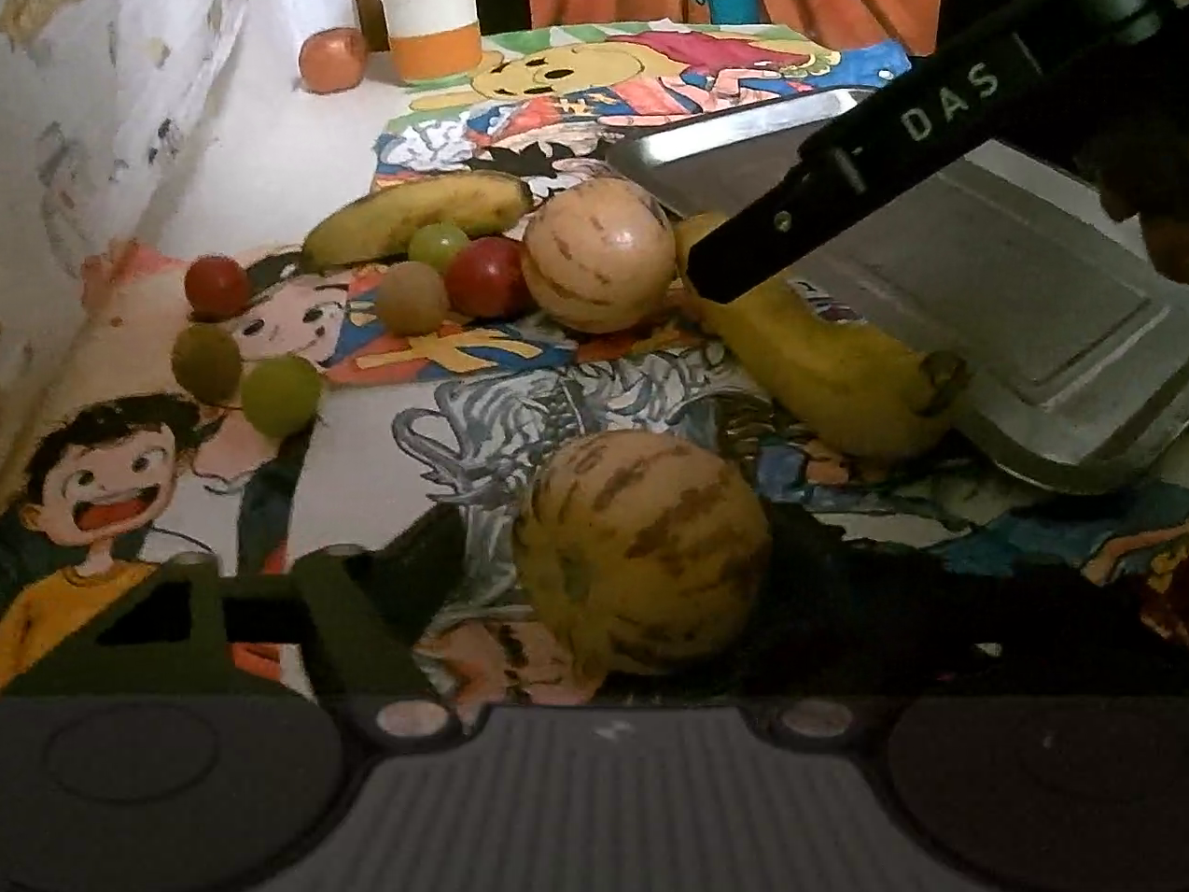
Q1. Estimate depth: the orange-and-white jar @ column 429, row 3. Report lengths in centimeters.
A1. About 50.5 cm

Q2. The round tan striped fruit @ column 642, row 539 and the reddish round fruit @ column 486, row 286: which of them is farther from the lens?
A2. The reddish round fruit

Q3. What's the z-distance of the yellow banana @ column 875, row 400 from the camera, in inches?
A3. About 6.4 in

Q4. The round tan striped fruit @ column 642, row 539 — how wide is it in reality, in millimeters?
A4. About 49 mm

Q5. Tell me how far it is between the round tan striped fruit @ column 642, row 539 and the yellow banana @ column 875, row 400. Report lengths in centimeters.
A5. About 7.8 cm

